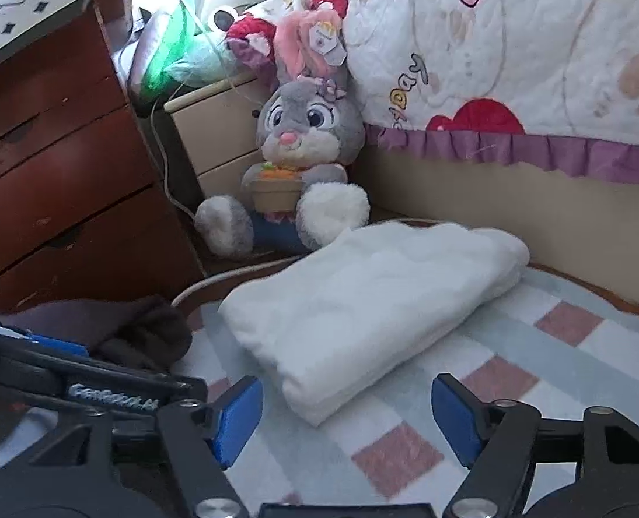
Tell me the distance between the camera and the surface at (278,320). Give it in cm. Digits only.
=> 51.8
Depth ordering question: the surface at (591,290) in front of the surface at (157,325) relative to the camera? Reply YES or NO.
=> YES
What distance separates the surface at (439,9) from the camera (cm)? Digits only.
=> 50.9
What's the camera depth reading for the surface at (388,24) (cm)? Digits only.
=> 61.4
Report the depth value at the surface at (324,367). Give it in cm. Digits only.
=> 44.6
